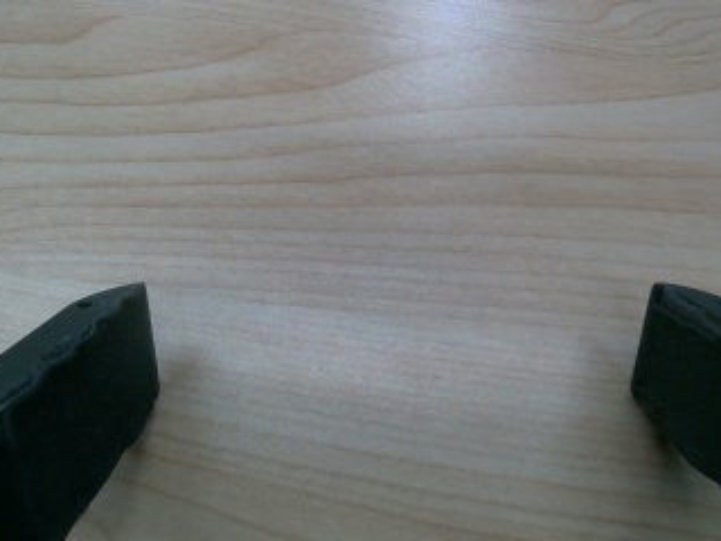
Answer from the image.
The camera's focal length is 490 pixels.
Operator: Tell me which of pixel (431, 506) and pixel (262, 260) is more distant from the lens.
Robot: Pixel (262, 260).
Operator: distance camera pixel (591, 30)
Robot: 14.4 cm.
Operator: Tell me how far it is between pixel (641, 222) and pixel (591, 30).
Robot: 6.6 cm.
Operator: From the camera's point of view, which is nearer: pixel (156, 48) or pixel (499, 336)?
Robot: Pixel (499, 336).
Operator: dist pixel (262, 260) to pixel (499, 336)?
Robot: 5.3 cm.
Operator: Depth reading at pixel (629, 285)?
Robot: 10.7 cm.
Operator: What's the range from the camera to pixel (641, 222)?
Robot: 11.4 cm.
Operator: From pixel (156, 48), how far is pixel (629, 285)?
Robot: 13.8 cm.
